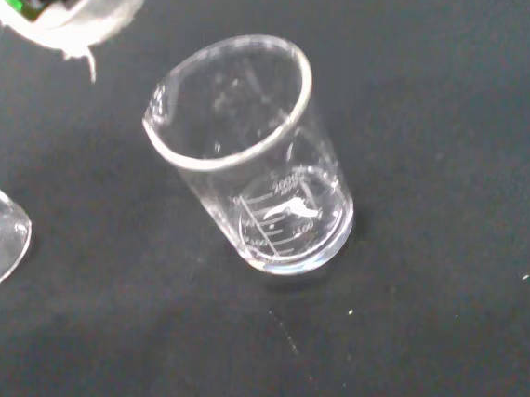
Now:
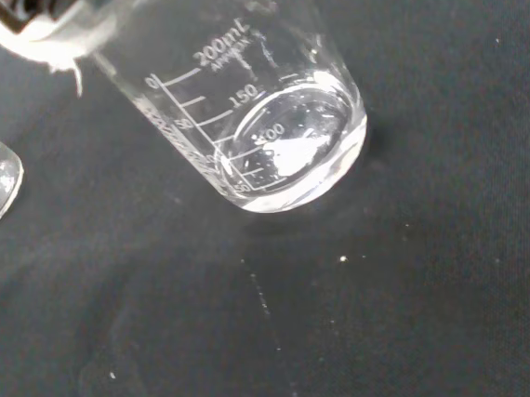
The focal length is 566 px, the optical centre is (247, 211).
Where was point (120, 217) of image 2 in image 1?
[147, 271]
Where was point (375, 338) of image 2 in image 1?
[381, 369]
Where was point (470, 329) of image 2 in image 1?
[444, 361]
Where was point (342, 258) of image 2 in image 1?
[350, 312]
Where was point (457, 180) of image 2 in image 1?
[424, 258]
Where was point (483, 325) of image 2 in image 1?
[452, 358]
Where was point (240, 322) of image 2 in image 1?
[276, 359]
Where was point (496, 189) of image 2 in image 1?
[449, 265]
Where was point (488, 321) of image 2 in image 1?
[454, 355]
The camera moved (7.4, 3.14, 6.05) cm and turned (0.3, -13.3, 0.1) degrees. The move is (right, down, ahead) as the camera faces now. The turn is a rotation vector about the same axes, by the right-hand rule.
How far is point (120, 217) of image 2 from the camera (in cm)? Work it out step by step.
In image 1: (147, 271)
Lens distortion: small
With the camera's turn undone = (147, 271) rotated by (-0.3, 13.3, -0.1) degrees = (280, 273)
Shift in x = 280 - 120 = 160 px
Pixels from centre = 280 - 247 = 33 px
Depth = (focal length · move right - pixels from centre · move ahead) / shift = (566 · 7.4 - 33 · 6.05) / 160 = (4188.4 - 199.65) / 160 = 3988.75 / 160 = 24.9 cm
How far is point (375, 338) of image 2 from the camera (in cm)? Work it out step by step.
In image 1: (381, 369)
Lens distortion: small
With the camera's turn undone = (381, 369) rotated by (-0.3, 13.3, -0.1) degrees = (531, 386)
Shift in x = 531 - 375 = 156 px
Pixels from centre = 531 - 247 = 284 px
Depth = (focal length · move right - pixels from centre · move ahead) / shift = (566 · 7.4 - 284 · 6.05) / 156 = (4188.4 - 1718.2) / 156 = 2470.2 / 156 = 15.8 cm
